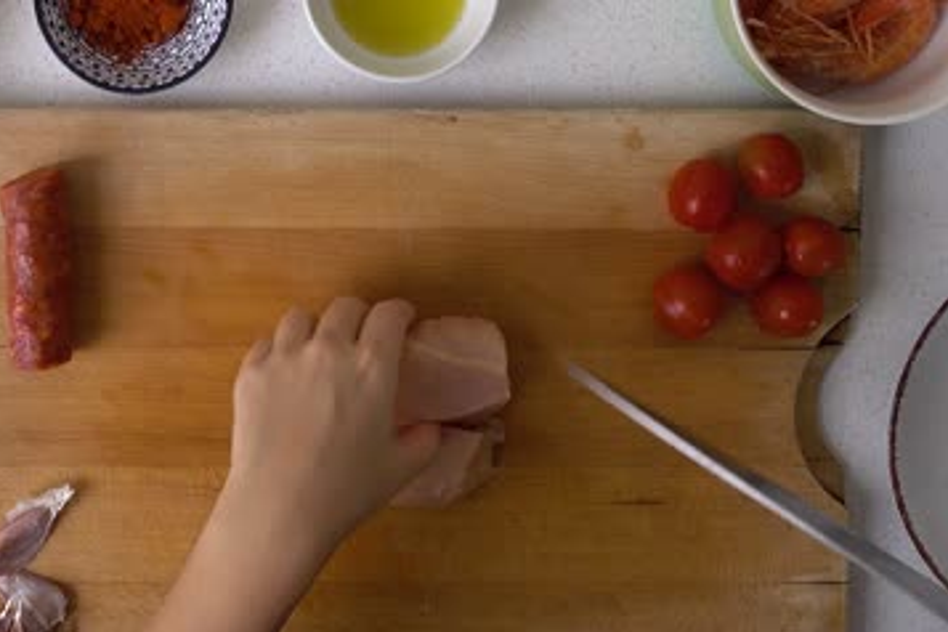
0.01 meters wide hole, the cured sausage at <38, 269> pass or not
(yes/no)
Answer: No.
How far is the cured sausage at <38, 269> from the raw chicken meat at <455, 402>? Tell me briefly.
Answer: Somewhere around 0.210 meters.
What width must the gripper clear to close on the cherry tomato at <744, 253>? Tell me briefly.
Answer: It's about 0.034 meters across.
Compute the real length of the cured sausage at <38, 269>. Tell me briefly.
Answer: That's around 0.094 meters.
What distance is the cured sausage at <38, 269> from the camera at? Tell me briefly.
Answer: It's roughly 0.918 meters from the lens.
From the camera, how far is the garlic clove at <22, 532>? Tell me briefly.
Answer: It's roughly 0.937 meters from the lens.
